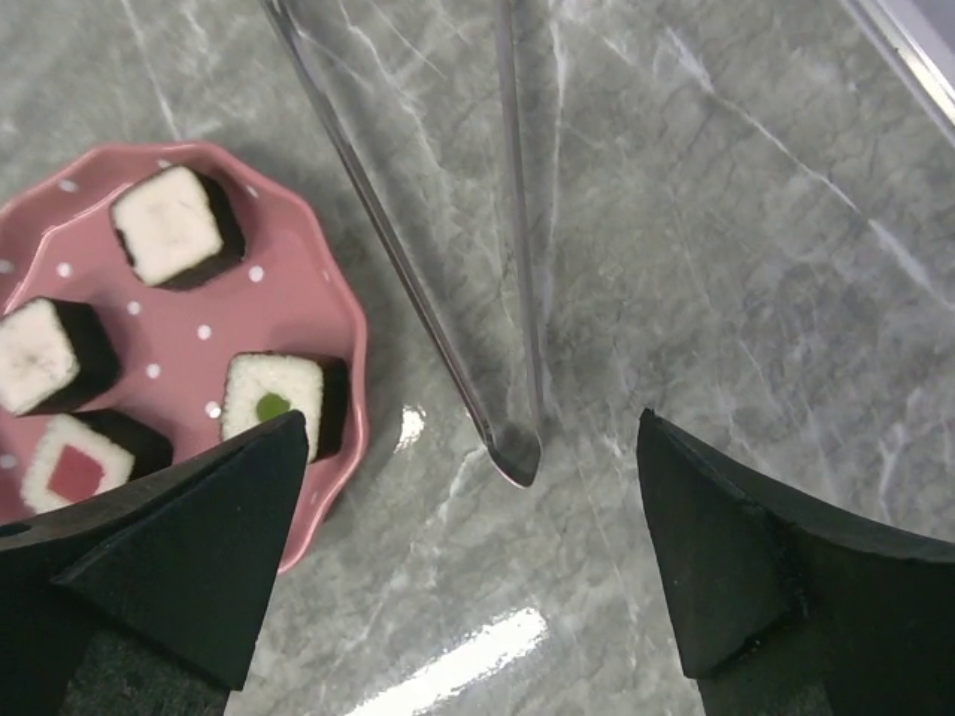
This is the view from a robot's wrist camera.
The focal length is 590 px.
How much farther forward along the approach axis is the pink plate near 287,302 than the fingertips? 0.092 m forward.
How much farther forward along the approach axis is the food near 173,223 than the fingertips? 0.104 m forward.
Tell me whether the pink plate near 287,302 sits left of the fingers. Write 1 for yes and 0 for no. 1
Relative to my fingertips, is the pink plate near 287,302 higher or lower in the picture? The pink plate near 287,302 is higher in the picture.
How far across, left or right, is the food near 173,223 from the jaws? That's 0.119 m left.
